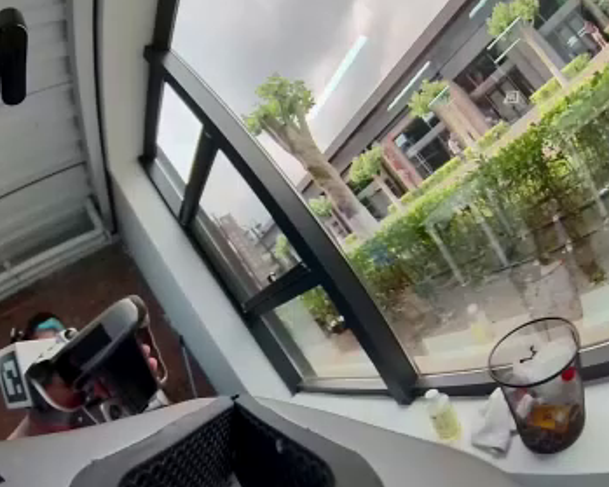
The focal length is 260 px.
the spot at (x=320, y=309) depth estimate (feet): 4.1
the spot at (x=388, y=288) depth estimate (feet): 3.5
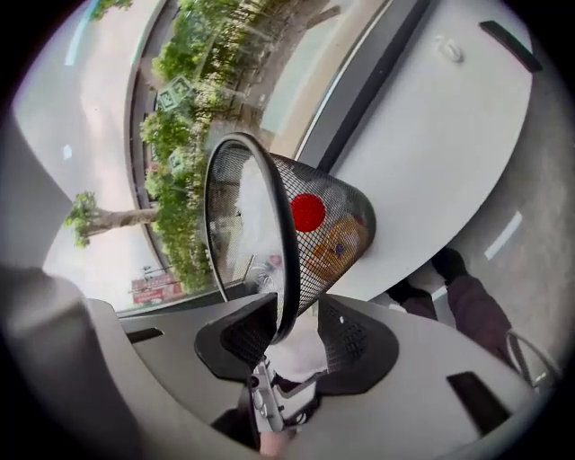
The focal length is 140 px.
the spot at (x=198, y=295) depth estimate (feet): 1.7
